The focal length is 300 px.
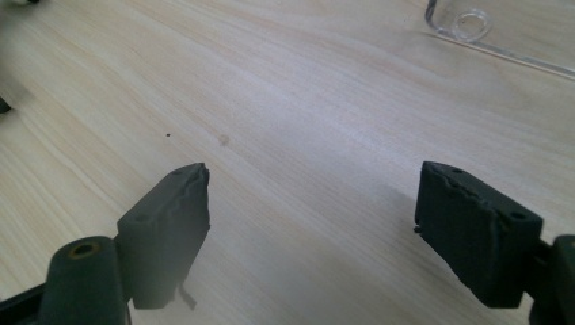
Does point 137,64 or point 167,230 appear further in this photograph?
point 137,64

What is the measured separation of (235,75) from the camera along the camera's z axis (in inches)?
6.43

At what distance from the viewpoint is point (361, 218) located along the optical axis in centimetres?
12.9

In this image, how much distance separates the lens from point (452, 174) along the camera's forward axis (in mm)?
84

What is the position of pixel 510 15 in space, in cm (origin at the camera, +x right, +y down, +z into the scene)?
(10.0, -6.6, 13.1)

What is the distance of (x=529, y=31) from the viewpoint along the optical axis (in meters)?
0.127

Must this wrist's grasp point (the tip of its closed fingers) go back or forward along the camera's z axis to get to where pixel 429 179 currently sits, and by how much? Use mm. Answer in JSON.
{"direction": "back", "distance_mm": 23}

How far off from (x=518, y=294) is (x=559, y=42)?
0.115m

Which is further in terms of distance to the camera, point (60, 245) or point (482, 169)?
point (60, 245)

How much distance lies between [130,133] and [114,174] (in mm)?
26

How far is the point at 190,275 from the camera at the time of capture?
0.474ft

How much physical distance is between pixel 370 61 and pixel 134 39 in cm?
15.3

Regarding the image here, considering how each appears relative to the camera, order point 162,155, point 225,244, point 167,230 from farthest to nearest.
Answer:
1. point 162,155
2. point 225,244
3. point 167,230

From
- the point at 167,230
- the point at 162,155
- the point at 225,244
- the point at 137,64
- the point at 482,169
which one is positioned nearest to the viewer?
the point at 167,230

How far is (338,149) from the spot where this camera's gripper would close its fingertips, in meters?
0.032

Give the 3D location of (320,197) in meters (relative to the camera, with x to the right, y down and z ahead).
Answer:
(0.015, 0.016, 0.135)

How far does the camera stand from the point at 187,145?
0.162 m

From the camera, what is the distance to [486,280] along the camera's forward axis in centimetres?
6.9

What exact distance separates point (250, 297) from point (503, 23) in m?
0.168

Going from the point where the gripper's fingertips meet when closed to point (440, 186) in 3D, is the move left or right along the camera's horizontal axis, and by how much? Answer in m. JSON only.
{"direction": "right", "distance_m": 0.035}

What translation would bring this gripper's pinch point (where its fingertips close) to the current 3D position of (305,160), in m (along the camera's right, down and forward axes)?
(0.000, -0.007, 0.029)

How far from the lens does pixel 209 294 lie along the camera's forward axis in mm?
140

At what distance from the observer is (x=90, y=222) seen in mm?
169

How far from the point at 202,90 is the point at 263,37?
4.5cm

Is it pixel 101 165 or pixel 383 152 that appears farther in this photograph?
pixel 101 165

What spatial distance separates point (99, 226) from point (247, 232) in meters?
0.091

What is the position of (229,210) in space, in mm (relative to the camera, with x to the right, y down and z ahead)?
(-28, 24, 146)
